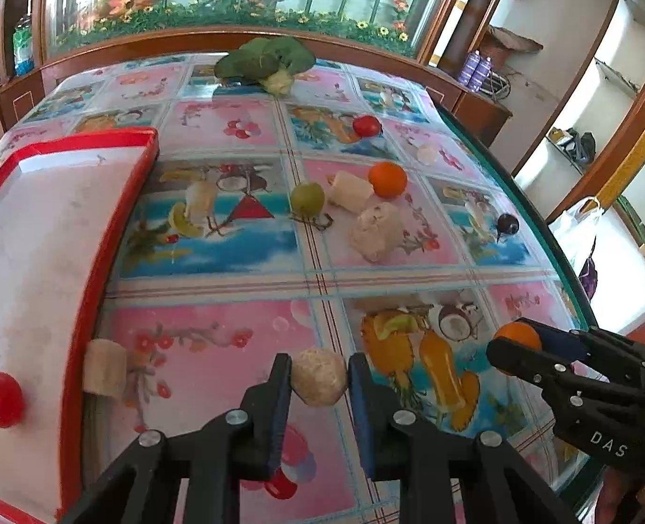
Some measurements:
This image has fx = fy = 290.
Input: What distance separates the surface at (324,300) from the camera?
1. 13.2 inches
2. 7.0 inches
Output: 2
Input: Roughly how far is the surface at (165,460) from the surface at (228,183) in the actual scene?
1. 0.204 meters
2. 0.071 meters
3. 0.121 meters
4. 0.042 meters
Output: 1
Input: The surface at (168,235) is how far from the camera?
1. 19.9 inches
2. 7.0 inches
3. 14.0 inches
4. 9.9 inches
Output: 2
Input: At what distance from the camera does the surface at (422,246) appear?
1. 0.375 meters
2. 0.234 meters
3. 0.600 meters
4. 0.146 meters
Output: 2
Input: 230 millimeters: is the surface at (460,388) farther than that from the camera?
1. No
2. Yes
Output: 1
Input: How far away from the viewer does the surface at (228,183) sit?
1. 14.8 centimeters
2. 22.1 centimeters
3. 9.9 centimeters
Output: 2
